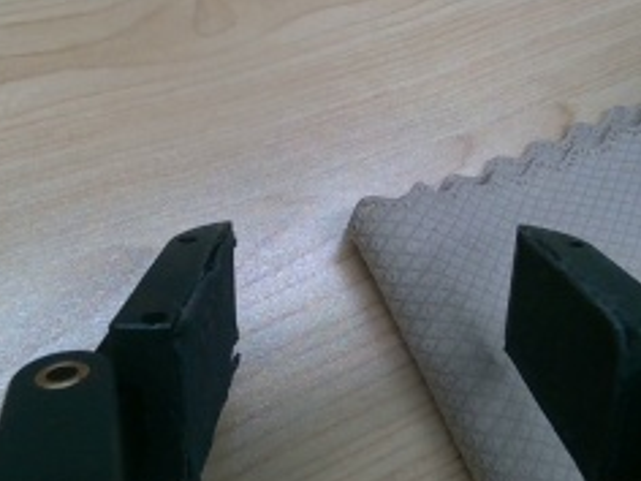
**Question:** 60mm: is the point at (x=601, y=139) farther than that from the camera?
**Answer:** yes

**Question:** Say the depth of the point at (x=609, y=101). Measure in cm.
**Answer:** Looks like 16.4cm.

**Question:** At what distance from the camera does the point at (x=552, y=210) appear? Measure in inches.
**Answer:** 5.2in from the camera.

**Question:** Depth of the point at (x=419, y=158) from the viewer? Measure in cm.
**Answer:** About 14.4cm from the camera.

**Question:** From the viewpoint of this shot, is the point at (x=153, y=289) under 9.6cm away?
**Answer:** yes

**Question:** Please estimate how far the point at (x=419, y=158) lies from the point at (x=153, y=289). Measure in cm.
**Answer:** About 8.6cm.

